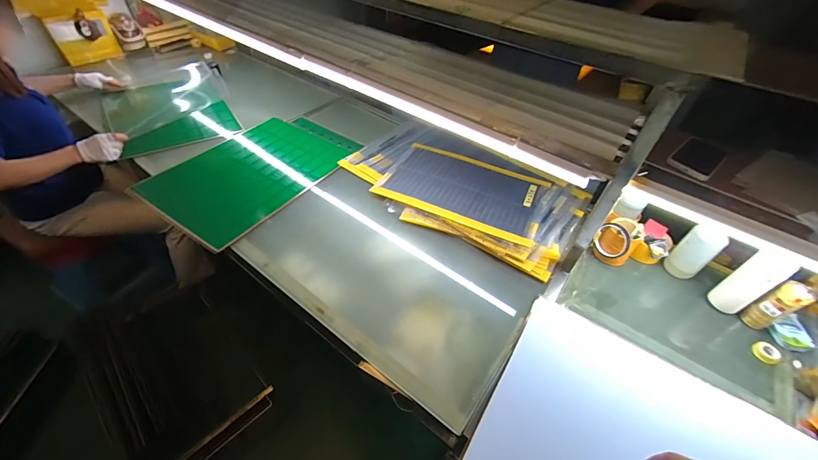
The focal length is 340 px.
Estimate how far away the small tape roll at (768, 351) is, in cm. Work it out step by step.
Edges: (752, 344), (780, 362)
Physical span: about 7.4 cm
Span in the image = sqrt((780 - 752)^2 + (362 - 344)^2) = 33 px
Distance = focal length * physical span / span in the image = 340 * 7.4 / 33 = 76.2 cm
